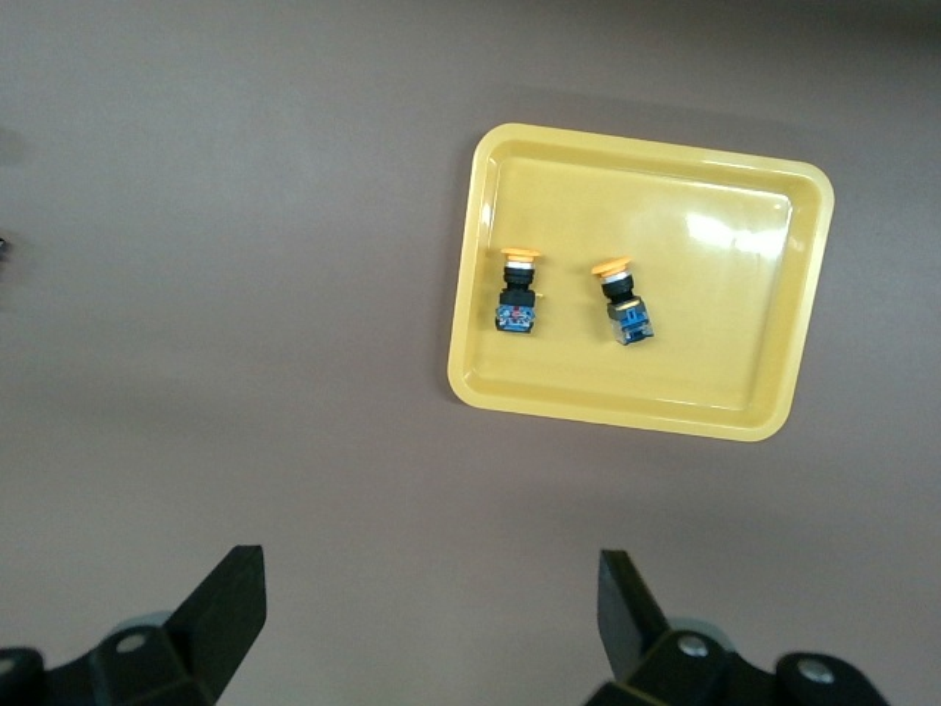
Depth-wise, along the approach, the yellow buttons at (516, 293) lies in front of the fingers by 37.7 cm.
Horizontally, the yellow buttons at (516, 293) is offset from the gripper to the right.
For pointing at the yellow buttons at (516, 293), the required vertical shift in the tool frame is up.
